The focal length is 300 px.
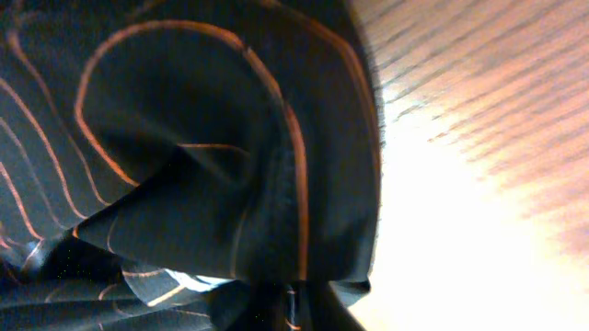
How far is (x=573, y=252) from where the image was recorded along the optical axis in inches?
4.49

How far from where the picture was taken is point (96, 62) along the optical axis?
6.8 cm

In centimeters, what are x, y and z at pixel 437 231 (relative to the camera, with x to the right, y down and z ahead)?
(5.2, 2.4, 10.7)

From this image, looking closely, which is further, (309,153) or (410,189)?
(410,189)

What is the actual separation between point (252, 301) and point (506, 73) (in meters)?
0.080

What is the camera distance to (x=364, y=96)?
0.239 feet

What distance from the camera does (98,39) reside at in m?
0.065

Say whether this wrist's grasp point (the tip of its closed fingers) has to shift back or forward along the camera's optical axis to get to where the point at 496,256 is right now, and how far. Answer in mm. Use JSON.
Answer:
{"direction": "forward", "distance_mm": 21}

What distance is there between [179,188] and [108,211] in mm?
25

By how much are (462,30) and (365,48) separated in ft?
0.072

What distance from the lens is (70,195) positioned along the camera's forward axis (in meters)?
0.087

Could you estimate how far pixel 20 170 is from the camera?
8.4 cm

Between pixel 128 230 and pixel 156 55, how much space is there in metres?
0.054

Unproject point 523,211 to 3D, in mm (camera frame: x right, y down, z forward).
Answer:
(79, 16, 101)

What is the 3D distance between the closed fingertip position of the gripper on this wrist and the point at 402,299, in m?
0.069

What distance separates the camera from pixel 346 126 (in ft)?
0.245

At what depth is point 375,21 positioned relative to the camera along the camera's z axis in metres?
0.065

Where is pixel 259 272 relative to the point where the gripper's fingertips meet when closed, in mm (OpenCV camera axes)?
(-9, -5, -12)

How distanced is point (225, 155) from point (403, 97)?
4.8 cm

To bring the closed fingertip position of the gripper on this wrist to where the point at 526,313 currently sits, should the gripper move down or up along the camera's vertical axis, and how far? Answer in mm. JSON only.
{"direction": "down", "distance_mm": 37}

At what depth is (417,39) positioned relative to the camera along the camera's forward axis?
6.8 centimetres

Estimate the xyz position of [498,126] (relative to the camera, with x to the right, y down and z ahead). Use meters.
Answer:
(0.057, -0.010, 0.081)

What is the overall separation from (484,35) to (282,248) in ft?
0.233

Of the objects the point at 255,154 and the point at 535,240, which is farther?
the point at 535,240
